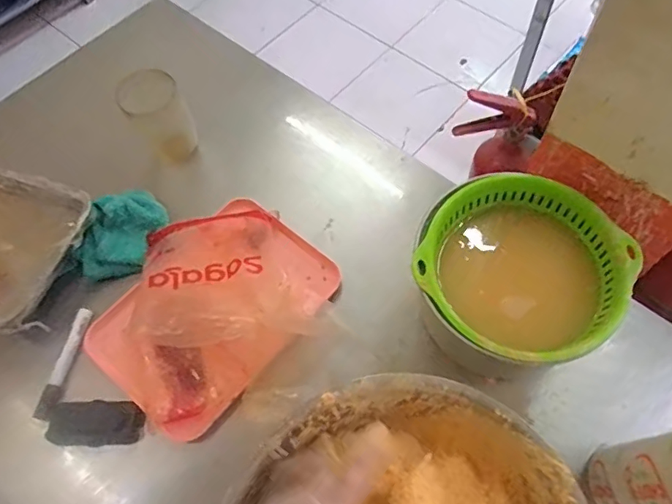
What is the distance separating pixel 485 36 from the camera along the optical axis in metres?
2.432

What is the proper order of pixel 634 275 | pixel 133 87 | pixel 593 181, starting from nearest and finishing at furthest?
pixel 634 275, pixel 593 181, pixel 133 87

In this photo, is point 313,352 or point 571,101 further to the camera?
point 313,352

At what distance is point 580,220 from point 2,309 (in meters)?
0.738

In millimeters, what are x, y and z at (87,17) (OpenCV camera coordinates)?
(-1109, -1055, 2398)

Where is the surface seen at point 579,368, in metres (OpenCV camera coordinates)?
(0.324, 0.154, 0.651)

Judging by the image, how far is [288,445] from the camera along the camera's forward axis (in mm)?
521

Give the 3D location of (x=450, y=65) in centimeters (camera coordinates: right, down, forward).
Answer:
(56.9, -91.9, 249.1)

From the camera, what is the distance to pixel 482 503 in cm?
50.7

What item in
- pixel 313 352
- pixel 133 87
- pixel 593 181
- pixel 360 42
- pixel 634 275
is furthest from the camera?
pixel 360 42

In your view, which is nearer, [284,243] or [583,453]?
[583,453]

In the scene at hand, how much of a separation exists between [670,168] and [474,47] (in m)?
2.181

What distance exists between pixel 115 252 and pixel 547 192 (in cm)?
59.2

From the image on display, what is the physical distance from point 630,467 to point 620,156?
32.9 cm

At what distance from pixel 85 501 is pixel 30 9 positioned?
227.0cm

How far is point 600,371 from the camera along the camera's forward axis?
2.118 feet

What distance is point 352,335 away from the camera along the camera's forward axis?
0.696 meters

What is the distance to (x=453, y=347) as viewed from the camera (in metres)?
0.665

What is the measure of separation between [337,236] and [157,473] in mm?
387

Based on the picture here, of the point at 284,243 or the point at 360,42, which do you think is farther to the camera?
the point at 360,42

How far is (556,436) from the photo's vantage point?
0.609m

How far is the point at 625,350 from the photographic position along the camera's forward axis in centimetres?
65.1

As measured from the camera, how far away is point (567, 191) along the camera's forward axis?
596mm
